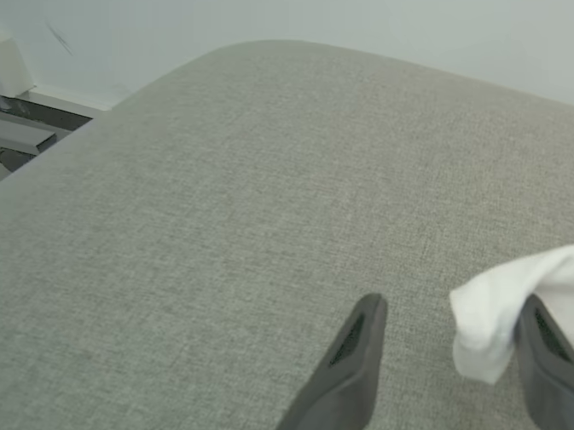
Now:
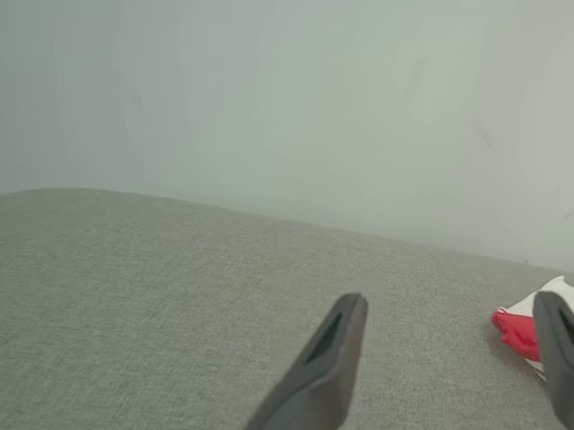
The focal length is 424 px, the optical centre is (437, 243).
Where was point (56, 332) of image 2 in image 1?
[342, 170]
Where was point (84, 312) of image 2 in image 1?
[361, 155]
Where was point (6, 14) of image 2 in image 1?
out of view
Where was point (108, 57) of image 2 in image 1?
out of view
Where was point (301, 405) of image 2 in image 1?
on the gripper
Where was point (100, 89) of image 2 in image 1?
out of view
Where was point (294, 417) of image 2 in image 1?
on the gripper
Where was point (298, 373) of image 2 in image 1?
on the gripper
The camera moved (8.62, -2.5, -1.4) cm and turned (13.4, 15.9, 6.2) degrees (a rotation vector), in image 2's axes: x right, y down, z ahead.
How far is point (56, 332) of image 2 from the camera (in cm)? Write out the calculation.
Match in image 1: (342, 170)
Lens distortion: too large to triangulate
Depth ≈ 20.4 cm
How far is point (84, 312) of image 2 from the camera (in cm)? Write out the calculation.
Match in image 1: (361, 155)
Lens distortion: too large to triangulate
Depth ≈ 22.0 cm
